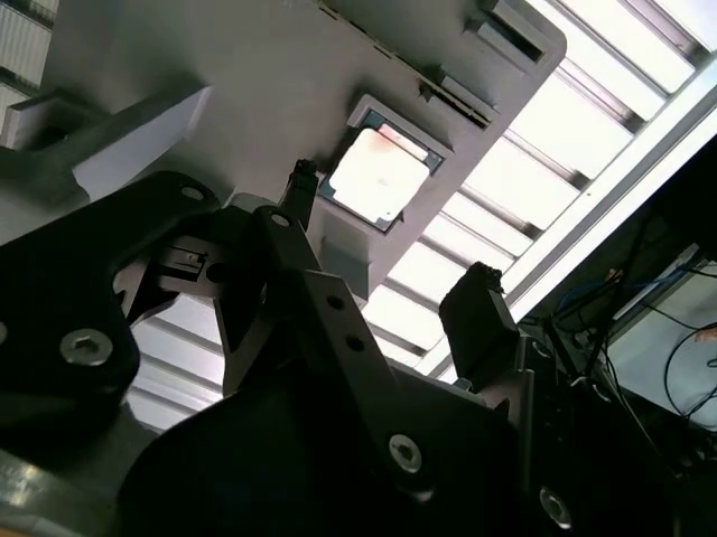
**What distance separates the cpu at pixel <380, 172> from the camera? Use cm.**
~23.6 centimeters

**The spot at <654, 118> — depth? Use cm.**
~23.8 centimeters

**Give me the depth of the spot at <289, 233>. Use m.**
~0.107 meters

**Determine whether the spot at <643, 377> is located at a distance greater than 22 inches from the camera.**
yes

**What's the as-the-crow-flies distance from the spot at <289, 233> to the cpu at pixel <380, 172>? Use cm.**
~13.8 centimeters

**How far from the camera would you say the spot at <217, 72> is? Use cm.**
~22.4 centimeters

